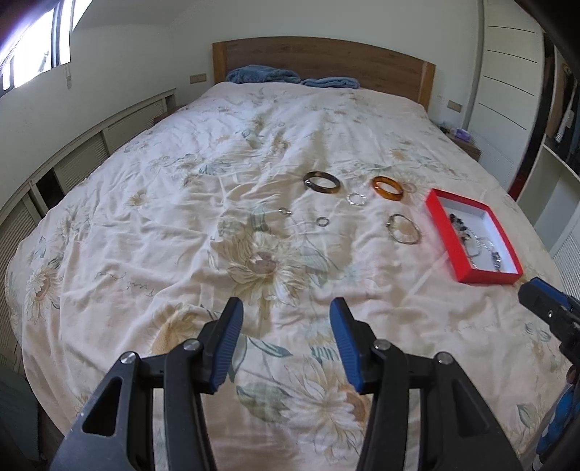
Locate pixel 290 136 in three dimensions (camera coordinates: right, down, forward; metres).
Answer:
(0.011, -0.332, 0.630)

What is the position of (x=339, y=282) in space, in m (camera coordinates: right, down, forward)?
(0.069, 0.051, 0.286)

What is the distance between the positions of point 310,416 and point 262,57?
2029 millimetres

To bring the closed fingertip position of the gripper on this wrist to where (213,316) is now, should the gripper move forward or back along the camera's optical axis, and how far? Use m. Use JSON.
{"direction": "forward", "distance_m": 0.091}

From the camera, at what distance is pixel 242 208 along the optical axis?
362 mm

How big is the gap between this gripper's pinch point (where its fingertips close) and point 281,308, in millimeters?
138

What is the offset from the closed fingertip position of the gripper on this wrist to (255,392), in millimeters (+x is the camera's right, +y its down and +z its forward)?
(-31, 111, 52)

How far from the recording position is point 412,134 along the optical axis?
796 mm

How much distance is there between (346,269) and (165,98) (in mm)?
2199

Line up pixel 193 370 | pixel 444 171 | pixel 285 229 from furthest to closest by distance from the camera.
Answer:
pixel 444 171 > pixel 285 229 > pixel 193 370

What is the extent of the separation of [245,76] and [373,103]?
841 millimetres

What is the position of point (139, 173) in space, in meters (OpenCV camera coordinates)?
(-0.408, -0.197, 0.497)

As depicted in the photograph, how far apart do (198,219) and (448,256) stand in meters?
0.436

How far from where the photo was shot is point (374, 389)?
0.062 meters

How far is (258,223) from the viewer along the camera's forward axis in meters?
0.346

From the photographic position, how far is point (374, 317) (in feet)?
0.799

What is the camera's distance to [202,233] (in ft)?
1.061

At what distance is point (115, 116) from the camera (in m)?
1.009

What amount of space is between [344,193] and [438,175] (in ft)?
1.103

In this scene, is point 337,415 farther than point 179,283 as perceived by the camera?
No

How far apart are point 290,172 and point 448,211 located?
36.0 centimetres

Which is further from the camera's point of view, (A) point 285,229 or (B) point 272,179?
(B) point 272,179

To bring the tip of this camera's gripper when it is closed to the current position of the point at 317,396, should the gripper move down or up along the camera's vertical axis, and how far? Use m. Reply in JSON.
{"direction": "down", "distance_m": 0.113}

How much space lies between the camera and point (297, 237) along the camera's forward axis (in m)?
0.342

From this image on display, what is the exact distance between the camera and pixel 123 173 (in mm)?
508

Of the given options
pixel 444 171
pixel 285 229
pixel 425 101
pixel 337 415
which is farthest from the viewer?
pixel 425 101

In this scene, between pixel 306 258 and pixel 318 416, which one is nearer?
pixel 318 416
